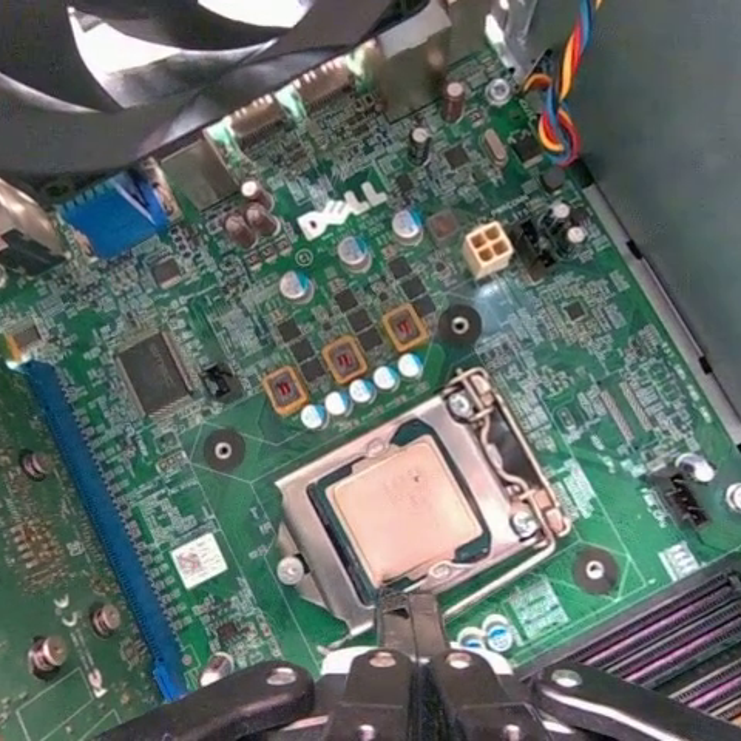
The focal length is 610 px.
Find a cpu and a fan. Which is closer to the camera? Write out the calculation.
Cpu: at (406, 514), depth ≈ 16.2 cm
Fan: at (162, 116), depth ≈ 12.7 cm
Depths: 12.7 < 16.2
Closer: fan
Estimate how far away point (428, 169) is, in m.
0.18
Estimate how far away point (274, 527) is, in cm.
17.0
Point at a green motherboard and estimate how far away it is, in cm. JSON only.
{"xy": [184, 280], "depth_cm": 18.0}
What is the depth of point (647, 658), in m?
0.15
